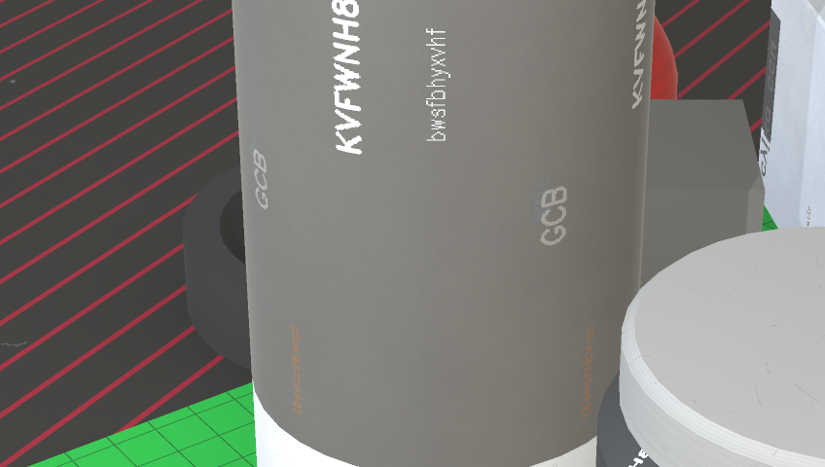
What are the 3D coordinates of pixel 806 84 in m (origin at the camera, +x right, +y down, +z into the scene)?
(0.109, -0.041, 0.586)

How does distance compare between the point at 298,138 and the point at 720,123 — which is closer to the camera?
the point at 298,138

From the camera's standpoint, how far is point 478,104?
40.8cm

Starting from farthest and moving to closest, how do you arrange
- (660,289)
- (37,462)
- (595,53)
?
(37,462), (595,53), (660,289)

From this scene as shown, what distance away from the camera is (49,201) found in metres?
0.646

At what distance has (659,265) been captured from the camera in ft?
1.811

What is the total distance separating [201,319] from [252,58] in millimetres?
156

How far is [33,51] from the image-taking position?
2.437 feet

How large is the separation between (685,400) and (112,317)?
0.930ft

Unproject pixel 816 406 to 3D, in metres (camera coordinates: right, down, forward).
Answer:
(0.063, 0.027, 0.332)

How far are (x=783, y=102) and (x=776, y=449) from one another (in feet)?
0.983

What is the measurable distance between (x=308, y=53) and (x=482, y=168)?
1.59 inches

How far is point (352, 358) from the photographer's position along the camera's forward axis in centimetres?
44.1

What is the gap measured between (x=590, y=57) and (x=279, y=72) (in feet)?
0.201

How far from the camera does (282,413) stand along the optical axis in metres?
0.464

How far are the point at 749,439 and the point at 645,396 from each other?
0.070ft

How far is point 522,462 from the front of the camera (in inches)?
17.82

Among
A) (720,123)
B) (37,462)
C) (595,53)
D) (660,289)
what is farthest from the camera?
(720,123)

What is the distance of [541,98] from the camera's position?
0.411 meters

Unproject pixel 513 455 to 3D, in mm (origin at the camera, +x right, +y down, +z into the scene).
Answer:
(21, 47, 451)

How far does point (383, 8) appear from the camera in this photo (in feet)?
1.310

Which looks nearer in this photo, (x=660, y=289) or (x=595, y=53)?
(x=660, y=289)

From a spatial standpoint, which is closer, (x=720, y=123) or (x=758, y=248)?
(x=758, y=248)
